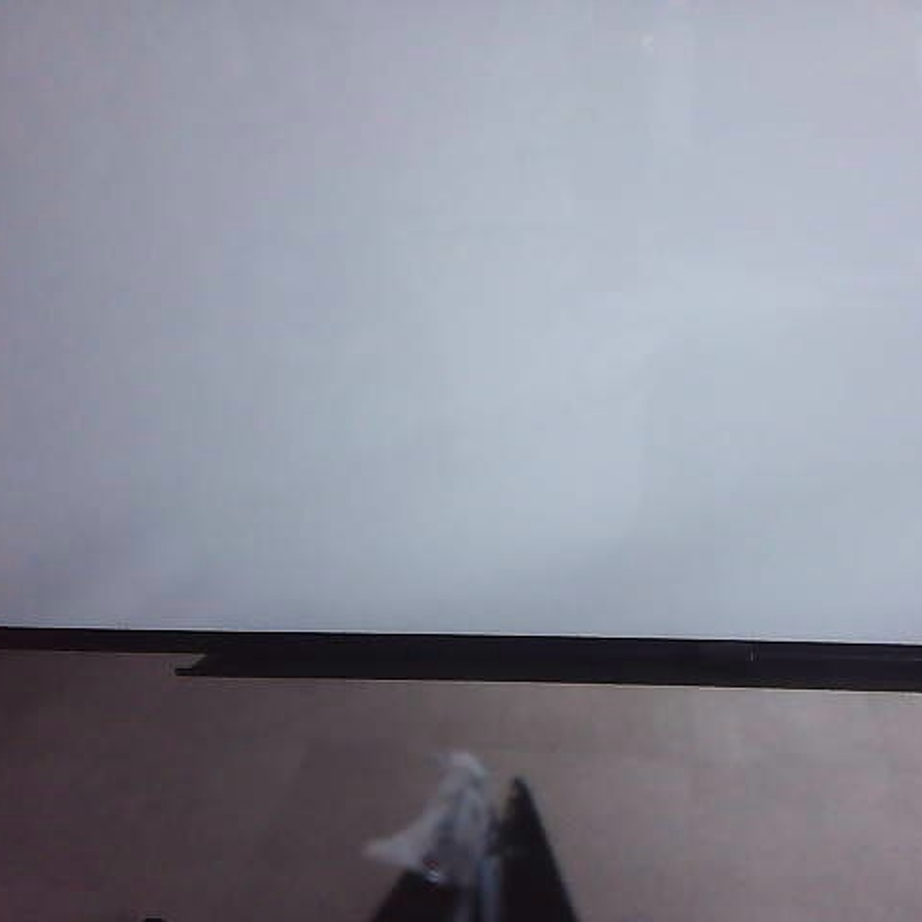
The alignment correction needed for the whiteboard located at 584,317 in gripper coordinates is 1.0cm to the right and 7.2cm down.
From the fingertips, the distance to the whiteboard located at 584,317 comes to 37.1cm.
